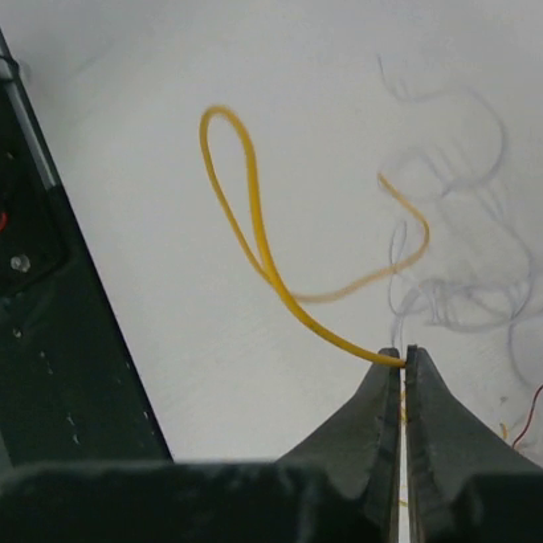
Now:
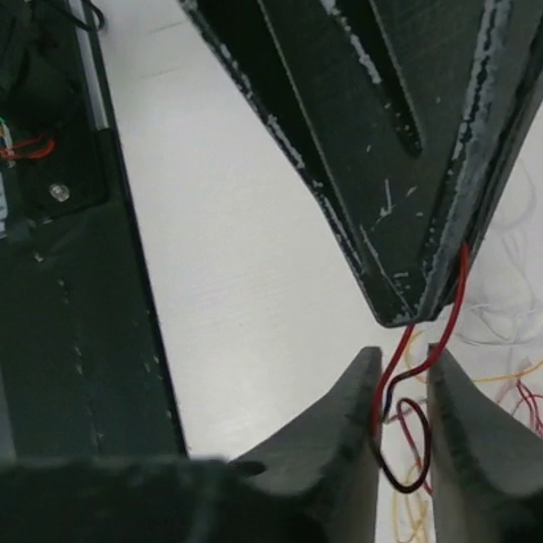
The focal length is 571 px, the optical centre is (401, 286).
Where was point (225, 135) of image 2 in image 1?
[163, 162]
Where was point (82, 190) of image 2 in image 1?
[42, 255]
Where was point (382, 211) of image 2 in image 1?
moved
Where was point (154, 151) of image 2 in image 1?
[100, 198]
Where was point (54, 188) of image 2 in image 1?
[15, 261]
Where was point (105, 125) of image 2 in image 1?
[52, 182]
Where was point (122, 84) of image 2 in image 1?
[58, 137]
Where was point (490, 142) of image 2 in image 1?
moved
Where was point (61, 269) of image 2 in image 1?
[41, 340]
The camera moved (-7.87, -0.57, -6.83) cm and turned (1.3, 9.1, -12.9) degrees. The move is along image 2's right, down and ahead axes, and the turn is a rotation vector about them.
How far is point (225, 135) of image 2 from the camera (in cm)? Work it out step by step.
In image 1: (163, 162)
Lens distortion: small
With the camera's turn undone = (163, 162) rotated by (-1.3, -9.1, 12.9) degrees = (87, 102)
Shift in x = 87 - 225 = -138 px
Pixels from centre = 87 - 401 = -314 px
Depth = (focal length · move right - pixels from centre · move ahead) / shift = (571 · (-7.87) - (-314) · (-6.83)) / (-138) = (-4493.77 - 2144.62) / (-138) = -6638.39 / (-138) = 48.1 cm
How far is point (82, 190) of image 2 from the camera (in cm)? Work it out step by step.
In image 1: (42, 255)
Lens distortion: small
With the camera's turn undone = (42, 255) rotated by (-1.3, -9.1, 12.9) degrees = (-80, 165)
Shift in x = -80 - 82 = -162 px
Pixels from centre = -80 - 401 = -481 px
Depth = (focal length · move right - pixels from centre · move ahead) / shift = (571 · (-7.87) - (-481) · (-6.83)) / (-162) = (-4493.77 - 3285.23) / (-162) = -7779 / (-162) = 48.0 cm
